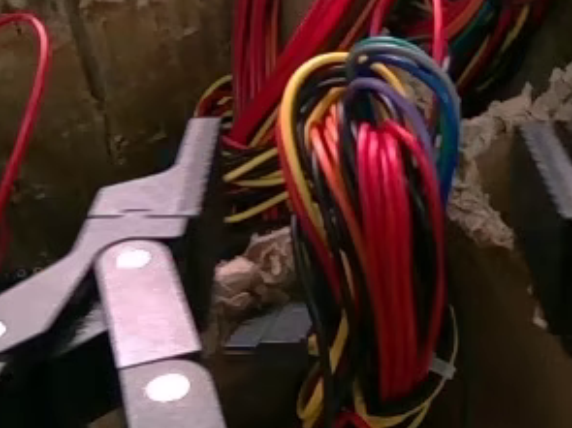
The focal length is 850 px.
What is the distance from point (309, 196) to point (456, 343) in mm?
46

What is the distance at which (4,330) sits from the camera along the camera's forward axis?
0.333 feet

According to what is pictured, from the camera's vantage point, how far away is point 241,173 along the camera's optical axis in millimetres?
225

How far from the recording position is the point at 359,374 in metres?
0.164

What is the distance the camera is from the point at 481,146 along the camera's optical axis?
0.188 m

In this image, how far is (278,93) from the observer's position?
0.686ft

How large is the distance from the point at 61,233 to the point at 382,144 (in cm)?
15.3

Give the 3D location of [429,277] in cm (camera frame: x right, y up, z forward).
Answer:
(2.6, -1.1, 15.3)

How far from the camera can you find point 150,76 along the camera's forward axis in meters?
0.242

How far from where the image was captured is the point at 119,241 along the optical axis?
0.389 feet

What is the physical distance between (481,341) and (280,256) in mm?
47

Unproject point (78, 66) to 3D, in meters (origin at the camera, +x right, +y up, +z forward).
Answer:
(-0.055, 0.040, 0.226)

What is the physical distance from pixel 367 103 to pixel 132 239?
51 millimetres

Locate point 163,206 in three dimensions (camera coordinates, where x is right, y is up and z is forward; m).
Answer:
(-0.018, 0.001, 0.128)

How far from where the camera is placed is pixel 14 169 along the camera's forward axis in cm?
18.9

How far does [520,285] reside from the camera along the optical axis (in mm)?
169
